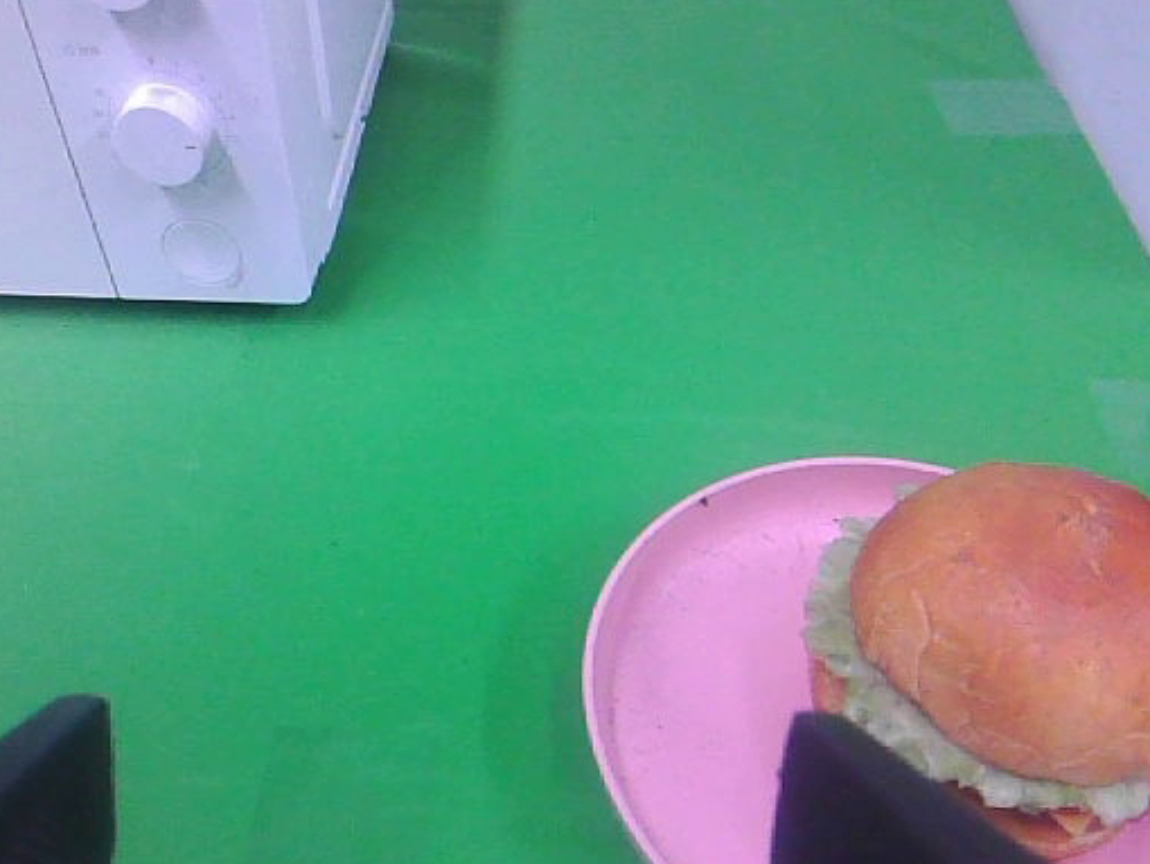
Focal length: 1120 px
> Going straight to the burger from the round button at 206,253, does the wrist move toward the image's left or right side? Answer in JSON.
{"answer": "right"}
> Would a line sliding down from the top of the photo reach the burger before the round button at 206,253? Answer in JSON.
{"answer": "no"}
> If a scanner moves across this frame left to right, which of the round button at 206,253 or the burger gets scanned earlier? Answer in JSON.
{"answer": "the round button"}
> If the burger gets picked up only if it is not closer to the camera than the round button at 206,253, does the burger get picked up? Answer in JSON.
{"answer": "no"}
